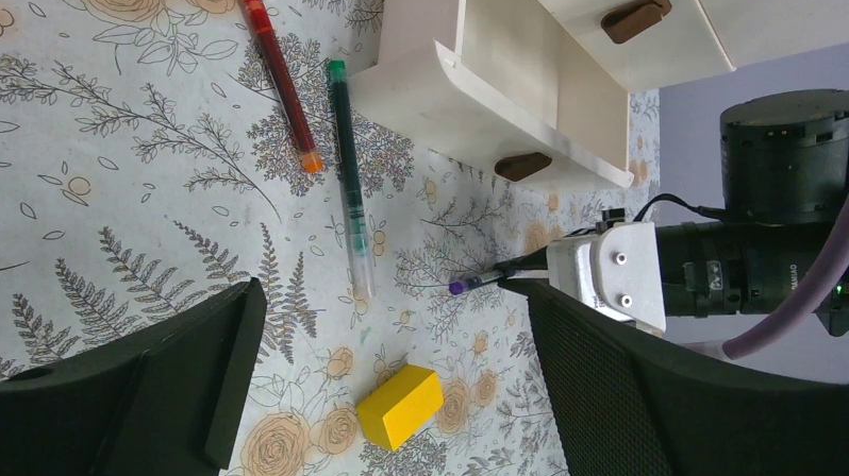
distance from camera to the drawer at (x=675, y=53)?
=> 13.0 in
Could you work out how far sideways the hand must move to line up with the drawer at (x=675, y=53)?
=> right 8.0 in
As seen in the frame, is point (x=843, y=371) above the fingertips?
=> no
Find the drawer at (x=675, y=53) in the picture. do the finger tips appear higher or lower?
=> lower
